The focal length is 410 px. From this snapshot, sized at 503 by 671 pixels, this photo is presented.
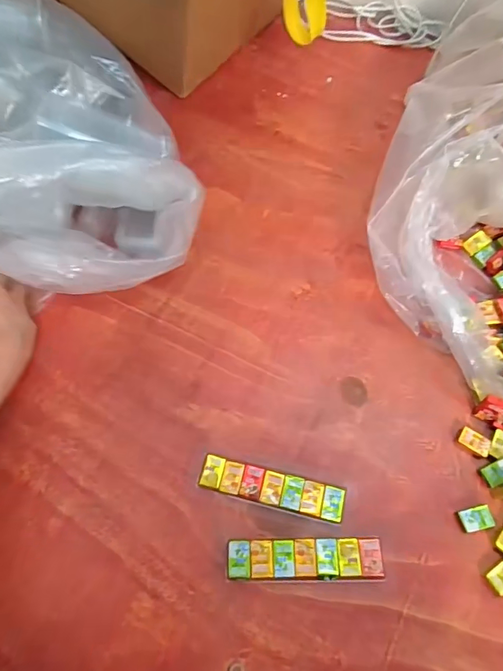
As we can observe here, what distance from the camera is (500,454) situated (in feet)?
1.158

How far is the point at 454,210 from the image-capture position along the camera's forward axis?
0.437m

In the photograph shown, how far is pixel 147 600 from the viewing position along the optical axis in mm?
314

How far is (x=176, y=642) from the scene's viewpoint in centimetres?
30.2

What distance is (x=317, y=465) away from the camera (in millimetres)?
356

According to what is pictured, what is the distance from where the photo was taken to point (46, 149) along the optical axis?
34.4 cm

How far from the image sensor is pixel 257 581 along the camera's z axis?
0.317 meters

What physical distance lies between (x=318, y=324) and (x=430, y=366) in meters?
0.114

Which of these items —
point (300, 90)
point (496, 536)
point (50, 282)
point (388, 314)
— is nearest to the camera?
point (496, 536)

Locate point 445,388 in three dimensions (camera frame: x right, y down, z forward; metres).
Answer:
(0.183, 0.050, 0.385)

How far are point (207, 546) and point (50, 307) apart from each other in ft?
0.912

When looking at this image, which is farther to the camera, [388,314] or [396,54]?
[396,54]

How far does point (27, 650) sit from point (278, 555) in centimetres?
19.6

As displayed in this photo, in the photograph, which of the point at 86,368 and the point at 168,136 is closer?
the point at 86,368

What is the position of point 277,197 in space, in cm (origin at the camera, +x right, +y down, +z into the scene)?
(3.1, -16.5, 49.0)

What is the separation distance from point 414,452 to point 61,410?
0.322 meters

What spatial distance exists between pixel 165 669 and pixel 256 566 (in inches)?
3.69

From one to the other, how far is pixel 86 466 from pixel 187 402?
0.103m

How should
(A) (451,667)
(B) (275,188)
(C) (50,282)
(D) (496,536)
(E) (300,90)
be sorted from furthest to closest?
(E) (300,90), (B) (275,188), (C) (50,282), (D) (496,536), (A) (451,667)

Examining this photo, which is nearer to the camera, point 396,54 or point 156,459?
point 156,459

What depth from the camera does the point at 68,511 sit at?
341 millimetres

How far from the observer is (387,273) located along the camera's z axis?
388 mm

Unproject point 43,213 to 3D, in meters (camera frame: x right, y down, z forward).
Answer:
(-0.196, -0.115, 0.386)
